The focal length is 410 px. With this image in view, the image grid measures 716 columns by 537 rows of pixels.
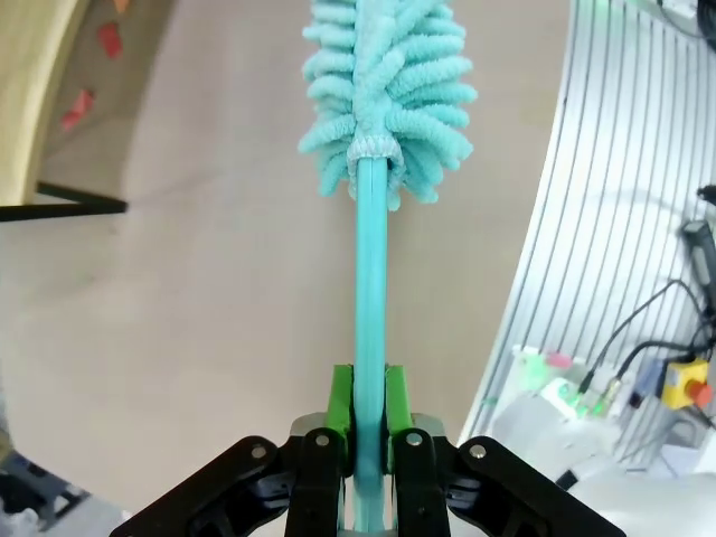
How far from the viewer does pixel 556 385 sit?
0.532 metres

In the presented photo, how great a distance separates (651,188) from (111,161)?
73.1 centimetres

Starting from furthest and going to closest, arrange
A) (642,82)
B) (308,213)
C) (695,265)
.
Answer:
(695,265) > (642,82) > (308,213)

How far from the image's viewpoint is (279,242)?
37.4 centimetres

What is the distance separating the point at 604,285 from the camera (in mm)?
534

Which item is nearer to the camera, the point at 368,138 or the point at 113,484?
the point at 368,138

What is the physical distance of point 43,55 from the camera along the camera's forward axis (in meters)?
0.188

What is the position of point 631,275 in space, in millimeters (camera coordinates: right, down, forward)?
(414, 0, 532)

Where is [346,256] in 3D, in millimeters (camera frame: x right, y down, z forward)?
(-15, -18, 378)

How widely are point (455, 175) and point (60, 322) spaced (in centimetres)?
46.6

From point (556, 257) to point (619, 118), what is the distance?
0.244 m

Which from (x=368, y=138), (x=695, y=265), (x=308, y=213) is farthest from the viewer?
(x=695, y=265)

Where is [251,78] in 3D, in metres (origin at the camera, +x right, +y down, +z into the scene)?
(-0.107, -0.189, 0.349)

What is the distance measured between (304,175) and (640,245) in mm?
511

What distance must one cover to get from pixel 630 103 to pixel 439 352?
1.610 feet

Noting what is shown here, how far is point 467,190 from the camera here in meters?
0.371

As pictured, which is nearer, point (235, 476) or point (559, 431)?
point (235, 476)

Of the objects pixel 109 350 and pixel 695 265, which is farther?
pixel 695 265

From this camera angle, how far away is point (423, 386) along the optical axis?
401mm

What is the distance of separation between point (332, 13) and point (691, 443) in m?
0.937

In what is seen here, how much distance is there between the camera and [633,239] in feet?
1.720

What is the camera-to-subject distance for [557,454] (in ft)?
1.381

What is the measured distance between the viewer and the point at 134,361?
39.0 cm
